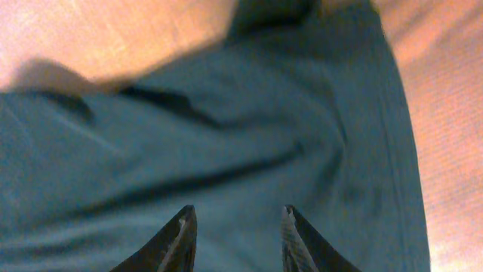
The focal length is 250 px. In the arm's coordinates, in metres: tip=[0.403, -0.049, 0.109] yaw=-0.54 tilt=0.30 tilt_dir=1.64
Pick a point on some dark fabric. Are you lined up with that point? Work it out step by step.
Dark fabric: pixel (262, 127)
Spot straight below the gripper: (264, 150)
Gap right in the picture ≈ -0.002 m
Gap up in the picture ≈ 0.021 m
Picture right, in the arm's axes = (cos(yaw), sin(yaw)) = (cos(-0.54), sin(-0.54)) = (0.858, -0.514)
Picture up, in the arm's axes = (-sin(yaw), cos(yaw)) = (0.514, 0.858)
Move = gap right · picture right + gap up · picture up = -0.002 · (0.858, -0.514) + 0.021 · (0.514, 0.858) = (0.009, 0.019) m
Target = tip + move = (0.403, -0.049) + (0.009, 0.019) = (0.412, -0.030) m
Length of the move = √(0.009² + 0.019²) = 0.021 m
Lined up (within 0.02 m)? 0.021 ≥ 0.02, so no
